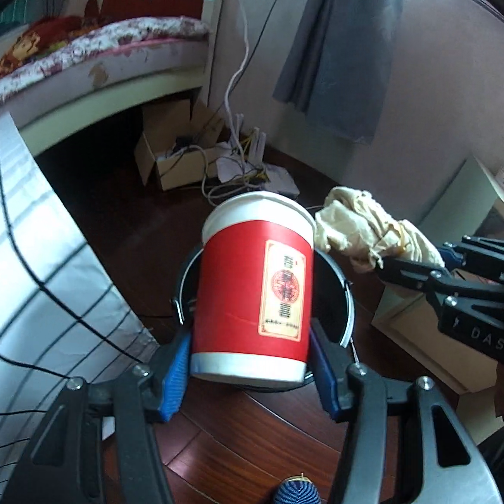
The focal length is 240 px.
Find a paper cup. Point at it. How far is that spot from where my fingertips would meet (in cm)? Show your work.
Where the fingertips would meet: pixel (248, 325), depth ≈ 13.1 cm
Paper cup: pixel (256, 295), depth ≈ 8.8 cm
Forward = object depth - fingertip depth = 8.8 - 13.1 = -4.3 cm
Right of the fingertips ≈ 0.3 cm
Down from the fingertips ≈ -2.3 cm
Straight-line distance = sqrt(forward^2 + right^2 + down^2) = sqrt((-4.3)^2 + 0.3^2 + (-2.3)^2) = 4.9 cm
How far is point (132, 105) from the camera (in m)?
0.557
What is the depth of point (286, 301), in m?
0.091
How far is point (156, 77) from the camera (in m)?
0.539
